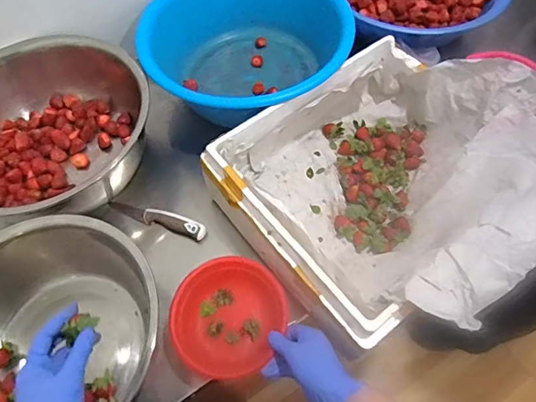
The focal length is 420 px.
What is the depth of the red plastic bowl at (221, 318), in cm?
59.0
